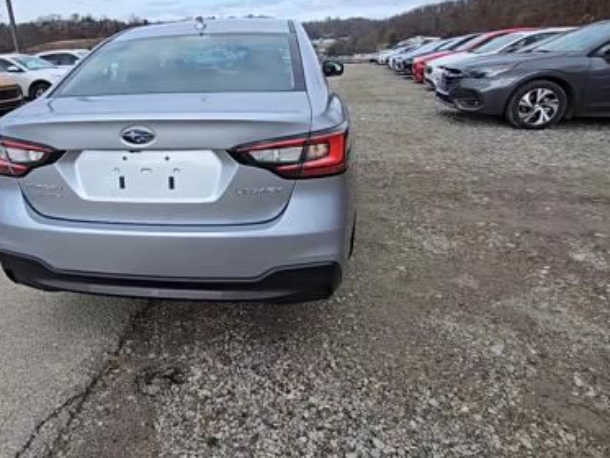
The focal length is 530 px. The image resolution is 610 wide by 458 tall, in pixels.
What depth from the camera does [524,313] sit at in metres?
3.00

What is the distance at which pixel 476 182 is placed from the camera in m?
5.40

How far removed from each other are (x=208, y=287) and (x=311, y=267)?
42 cm

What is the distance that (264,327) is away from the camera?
8.98 ft

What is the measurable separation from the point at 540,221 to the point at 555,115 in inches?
168

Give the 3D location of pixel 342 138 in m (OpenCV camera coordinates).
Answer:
(0.14, -0.36, 2.15)

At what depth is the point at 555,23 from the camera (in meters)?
35.3

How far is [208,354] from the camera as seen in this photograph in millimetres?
2511

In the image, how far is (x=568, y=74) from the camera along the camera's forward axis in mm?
7716

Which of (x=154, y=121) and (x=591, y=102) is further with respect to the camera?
(x=591, y=102)

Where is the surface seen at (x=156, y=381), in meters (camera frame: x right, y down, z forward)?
(-0.66, 0.68, 2.30)

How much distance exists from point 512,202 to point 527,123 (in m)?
3.70

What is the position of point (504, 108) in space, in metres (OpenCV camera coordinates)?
(2.81, -1.74, 8.03)

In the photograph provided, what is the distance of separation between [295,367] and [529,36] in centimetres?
1243

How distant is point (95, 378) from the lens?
229cm

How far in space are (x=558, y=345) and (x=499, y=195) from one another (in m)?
2.49

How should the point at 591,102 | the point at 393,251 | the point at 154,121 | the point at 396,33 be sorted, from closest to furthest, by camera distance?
the point at 154,121, the point at 393,251, the point at 591,102, the point at 396,33

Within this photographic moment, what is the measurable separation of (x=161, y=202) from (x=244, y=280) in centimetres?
46

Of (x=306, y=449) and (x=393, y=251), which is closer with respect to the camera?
(x=306, y=449)

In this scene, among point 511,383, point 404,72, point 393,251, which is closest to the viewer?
point 511,383

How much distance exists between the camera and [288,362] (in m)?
2.48

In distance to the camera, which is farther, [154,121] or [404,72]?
[404,72]

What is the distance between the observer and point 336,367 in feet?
8.08
